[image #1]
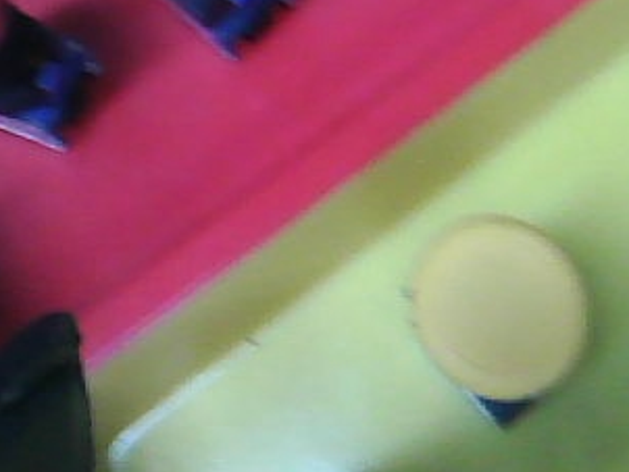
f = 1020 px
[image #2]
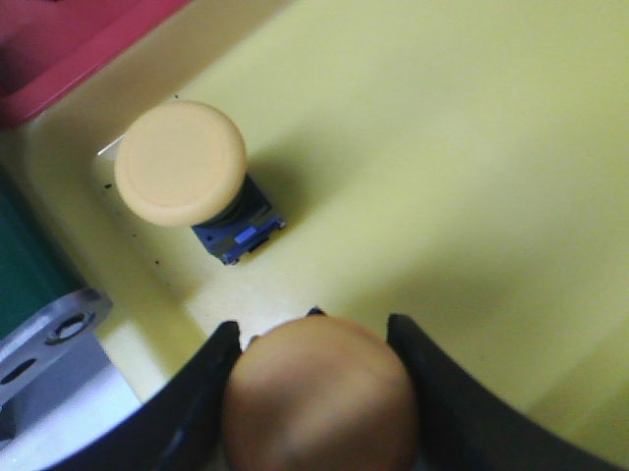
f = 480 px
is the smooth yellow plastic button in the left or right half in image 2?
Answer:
left
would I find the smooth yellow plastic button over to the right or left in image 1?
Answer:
right
